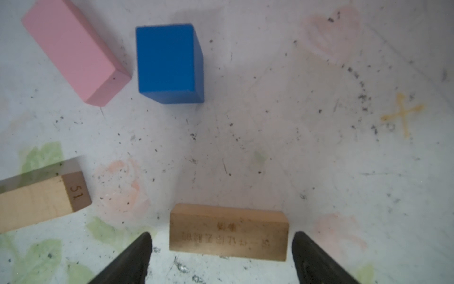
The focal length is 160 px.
Input: To line up sideways with the blue block seen at (169, 50), should the gripper move to the left or to the right?
A: right
B: left
Output: B
Input: Give the horizontal direction the pink brick seen at (55, 23) has to move in to be centred in the image.
A: left
B: right
Output: B
Input: Is it true that advancing the gripper 1 inch would make its fingertips overshoot the pink brick seen at (55, 23)?
A: Yes
B: No
Output: B
